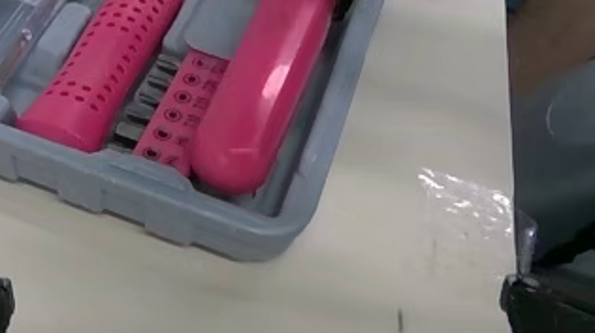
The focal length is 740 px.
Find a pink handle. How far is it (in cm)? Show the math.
Position in the image: (253, 108)
Opposite edges: (244, 41), (312, 70)
Apparent size = sqrt((312 - 244)^2 + (70 - 41)^2) = 74 px
True size ≈ 1.9 cm
Distance from the camera = focal length * true size / apparent size = 740 * 1.9 / 74 = 19.0 cm
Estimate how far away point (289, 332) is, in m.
0.171
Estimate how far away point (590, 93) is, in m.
0.364
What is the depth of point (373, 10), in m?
0.230
